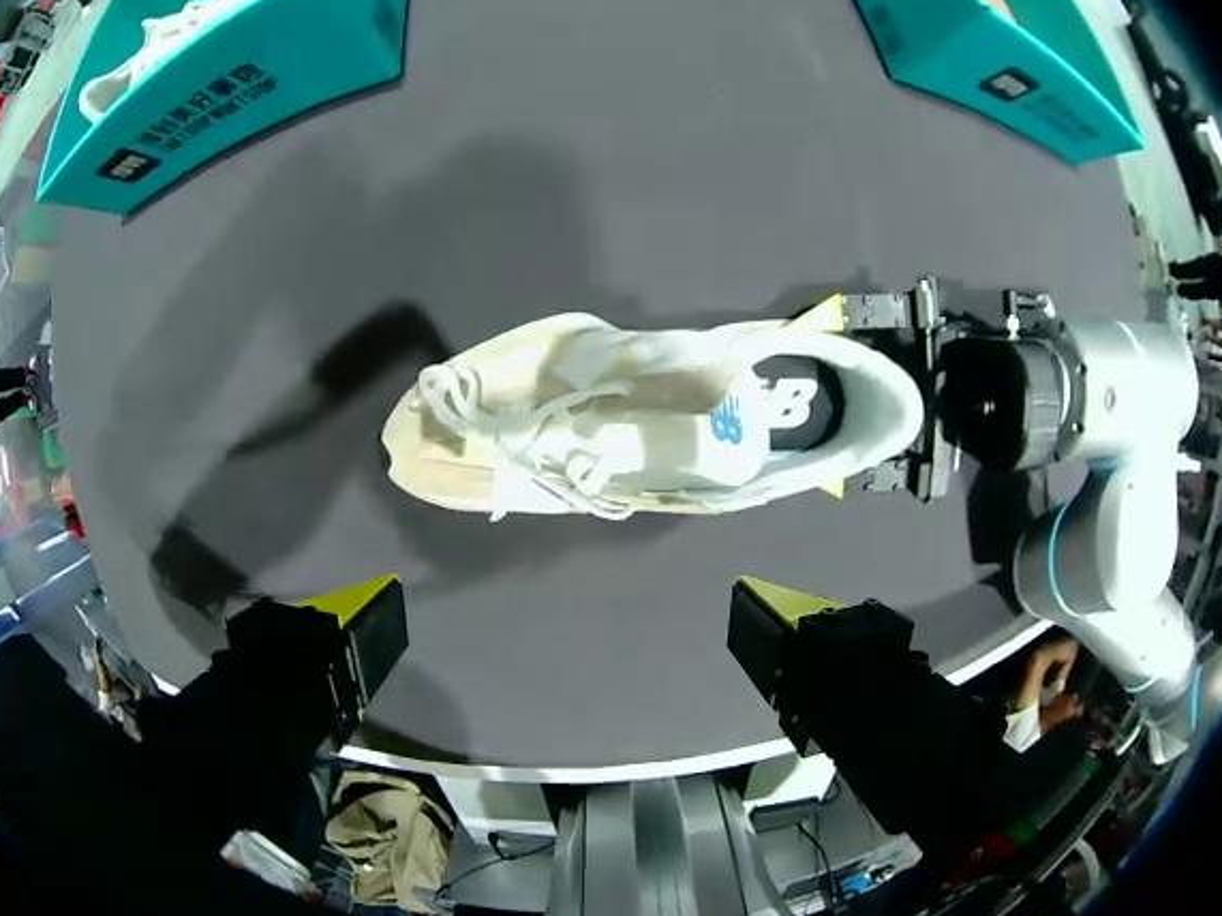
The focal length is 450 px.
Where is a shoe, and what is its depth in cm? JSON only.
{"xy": [572, 414], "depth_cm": 20.4}
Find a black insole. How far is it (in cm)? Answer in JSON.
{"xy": [805, 397], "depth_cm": 24.3}
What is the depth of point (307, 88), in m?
0.215
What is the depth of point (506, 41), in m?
0.240
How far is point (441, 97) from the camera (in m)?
0.248
